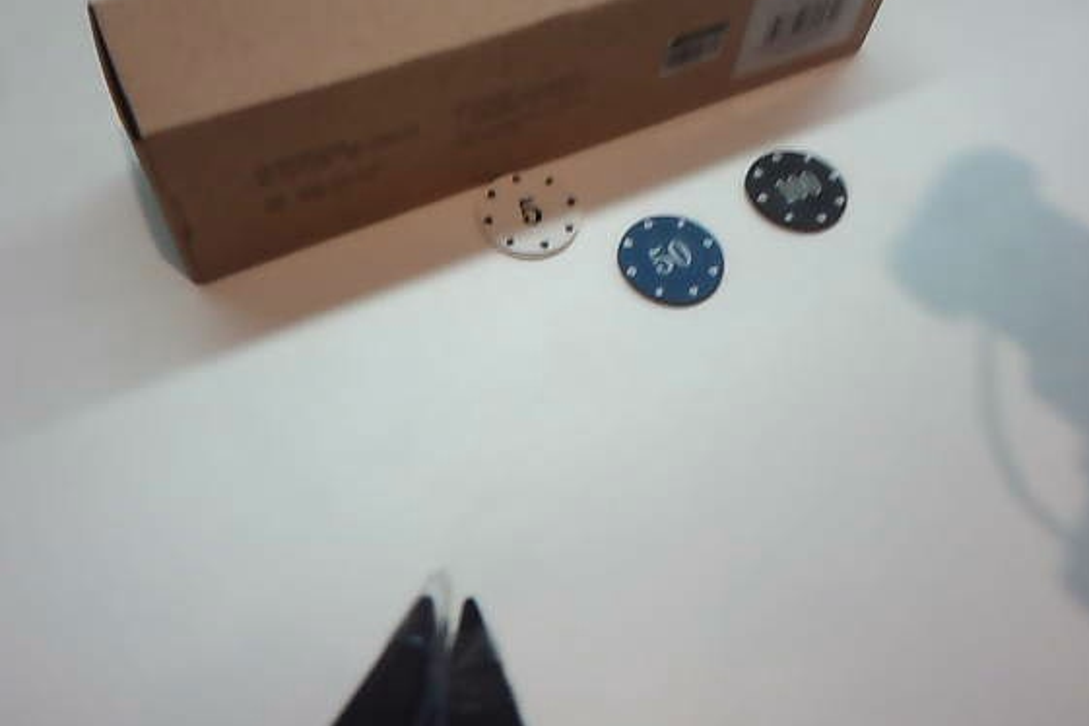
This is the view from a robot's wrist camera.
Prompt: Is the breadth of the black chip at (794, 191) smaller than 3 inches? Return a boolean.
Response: True

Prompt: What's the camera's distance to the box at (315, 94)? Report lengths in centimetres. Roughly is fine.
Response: 26 centimetres.

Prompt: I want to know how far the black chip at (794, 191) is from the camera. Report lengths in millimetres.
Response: 335 millimetres.

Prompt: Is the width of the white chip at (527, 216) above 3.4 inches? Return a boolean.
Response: False

